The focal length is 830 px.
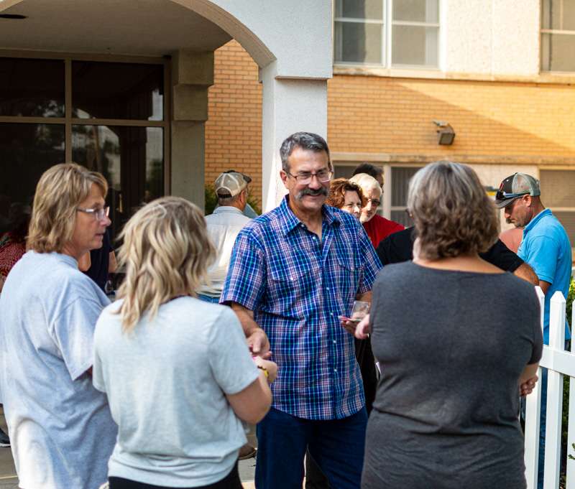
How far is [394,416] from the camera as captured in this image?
256 centimetres

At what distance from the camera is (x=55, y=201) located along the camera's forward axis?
2.81 metres

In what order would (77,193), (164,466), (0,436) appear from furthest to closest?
(0,436), (77,193), (164,466)

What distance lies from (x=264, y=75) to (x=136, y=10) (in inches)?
84.4

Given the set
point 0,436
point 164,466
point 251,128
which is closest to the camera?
point 164,466

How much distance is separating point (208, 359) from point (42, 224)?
2.92ft

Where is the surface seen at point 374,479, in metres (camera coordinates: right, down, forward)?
(0.27, 0.74, 2.62)

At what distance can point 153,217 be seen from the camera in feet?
7.75

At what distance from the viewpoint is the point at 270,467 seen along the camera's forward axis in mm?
3471

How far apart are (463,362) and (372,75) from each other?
42.4ft

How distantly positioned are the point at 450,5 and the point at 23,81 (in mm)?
8150

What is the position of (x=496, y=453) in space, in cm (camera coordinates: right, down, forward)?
(62, 62, 248)

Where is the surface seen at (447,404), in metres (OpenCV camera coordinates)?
(0.47, 0.47, 2.44)

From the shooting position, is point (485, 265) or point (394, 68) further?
point (394, 68)

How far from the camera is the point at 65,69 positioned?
10891 mm

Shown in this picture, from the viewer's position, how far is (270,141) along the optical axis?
628 cm

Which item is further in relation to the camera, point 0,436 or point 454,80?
point 454,80

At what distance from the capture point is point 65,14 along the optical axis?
8.23 metres

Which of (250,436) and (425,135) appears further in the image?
(425,135)

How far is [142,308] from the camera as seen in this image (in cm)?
232

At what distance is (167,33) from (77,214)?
21.8ft

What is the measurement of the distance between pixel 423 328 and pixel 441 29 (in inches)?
546

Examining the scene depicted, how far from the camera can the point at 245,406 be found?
94.7 inches
